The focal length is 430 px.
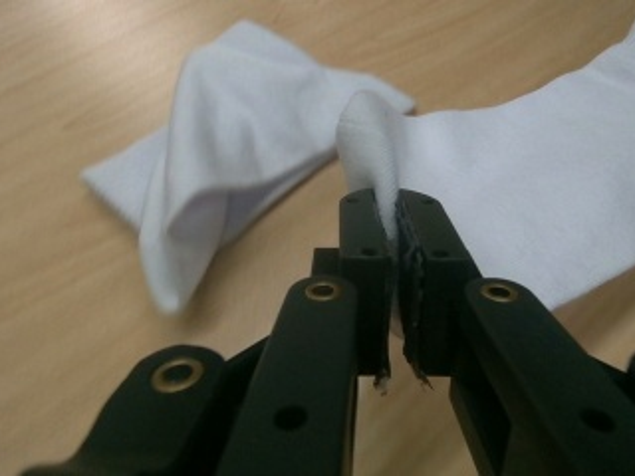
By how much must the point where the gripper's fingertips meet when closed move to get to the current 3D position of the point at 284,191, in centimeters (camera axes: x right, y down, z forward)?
(-2.8, -1.5, 7.9)

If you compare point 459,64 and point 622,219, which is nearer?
point 622,219

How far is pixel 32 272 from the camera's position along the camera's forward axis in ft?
0.598

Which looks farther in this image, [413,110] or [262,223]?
[413,110]

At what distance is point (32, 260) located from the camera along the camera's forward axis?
7.29 inches

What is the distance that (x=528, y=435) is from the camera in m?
0.052

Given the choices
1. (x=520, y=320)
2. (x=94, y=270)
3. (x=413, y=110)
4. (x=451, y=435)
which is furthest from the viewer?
(x=413, y=110)

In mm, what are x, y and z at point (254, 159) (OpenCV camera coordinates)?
(-25, -32, 181)

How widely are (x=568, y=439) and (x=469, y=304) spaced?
0.093 feet

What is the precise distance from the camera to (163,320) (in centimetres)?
16.7

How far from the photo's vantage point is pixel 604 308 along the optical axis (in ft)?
0.502

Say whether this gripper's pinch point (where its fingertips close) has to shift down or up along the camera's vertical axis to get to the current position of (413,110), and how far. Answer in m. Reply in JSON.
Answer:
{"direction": "up", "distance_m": 0.058}

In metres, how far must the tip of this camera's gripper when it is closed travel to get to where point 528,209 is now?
0.071

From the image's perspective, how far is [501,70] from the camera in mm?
217

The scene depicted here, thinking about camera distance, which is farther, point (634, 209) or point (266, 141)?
point (266, 141)

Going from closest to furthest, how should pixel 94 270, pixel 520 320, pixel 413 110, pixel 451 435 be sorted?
1. pixel 520 320
2. pixel 451 435
3. pixel 94 270
4. pixel 413 110

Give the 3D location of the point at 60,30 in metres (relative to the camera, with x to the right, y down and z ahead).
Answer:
(-0.145, -0.118, 0.258)

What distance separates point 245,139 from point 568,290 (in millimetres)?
134

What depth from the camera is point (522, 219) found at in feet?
0.465

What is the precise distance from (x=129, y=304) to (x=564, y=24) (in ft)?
0.864

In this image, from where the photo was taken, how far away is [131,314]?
0.556 ft

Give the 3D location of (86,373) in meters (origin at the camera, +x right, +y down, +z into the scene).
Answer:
(-0.081, 0.048, 0.160)

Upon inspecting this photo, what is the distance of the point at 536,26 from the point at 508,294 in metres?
0.223

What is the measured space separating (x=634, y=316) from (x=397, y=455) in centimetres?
10.2

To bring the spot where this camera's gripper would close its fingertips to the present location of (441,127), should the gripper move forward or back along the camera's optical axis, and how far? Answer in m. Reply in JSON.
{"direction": "forward", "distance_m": 0.057}

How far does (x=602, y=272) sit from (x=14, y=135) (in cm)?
26.0

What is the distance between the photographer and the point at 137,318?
0.168 metres
